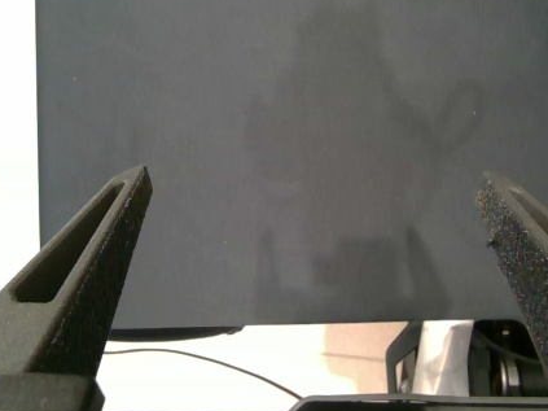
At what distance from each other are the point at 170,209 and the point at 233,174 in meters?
0.058

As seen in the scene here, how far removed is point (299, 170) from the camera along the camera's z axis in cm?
31.3

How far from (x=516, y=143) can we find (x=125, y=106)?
0.296 meters

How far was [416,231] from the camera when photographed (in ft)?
0.971

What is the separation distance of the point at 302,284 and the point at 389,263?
64 millimetres

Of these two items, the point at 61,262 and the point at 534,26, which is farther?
the point at 534,26

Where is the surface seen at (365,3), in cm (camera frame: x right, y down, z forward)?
(6.9, -15.1, 30.8)

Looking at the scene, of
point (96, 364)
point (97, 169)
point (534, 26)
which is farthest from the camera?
point (97, 169)

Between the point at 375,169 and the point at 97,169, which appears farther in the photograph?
the point at 97,169

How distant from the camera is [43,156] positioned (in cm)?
35.3

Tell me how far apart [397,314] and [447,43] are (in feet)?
0.646

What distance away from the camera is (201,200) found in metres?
0.327

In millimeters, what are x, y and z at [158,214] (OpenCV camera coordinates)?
(-90, 7, 332)

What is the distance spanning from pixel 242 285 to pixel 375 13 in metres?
0.226

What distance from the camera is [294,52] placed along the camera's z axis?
0.317 meters

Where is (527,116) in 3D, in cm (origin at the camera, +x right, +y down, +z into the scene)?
(17.6, -6.2, 28.5)

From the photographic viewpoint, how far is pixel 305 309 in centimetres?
30.9

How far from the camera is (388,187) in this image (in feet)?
0.987

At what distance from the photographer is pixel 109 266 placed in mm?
96

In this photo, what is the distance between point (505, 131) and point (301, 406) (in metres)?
0.246

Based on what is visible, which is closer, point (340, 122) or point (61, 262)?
point (61, 262)

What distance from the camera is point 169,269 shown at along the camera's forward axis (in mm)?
330

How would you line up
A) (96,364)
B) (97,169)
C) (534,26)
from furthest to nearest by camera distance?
1. (97,169)
2. (534,26)
3. (96,364)
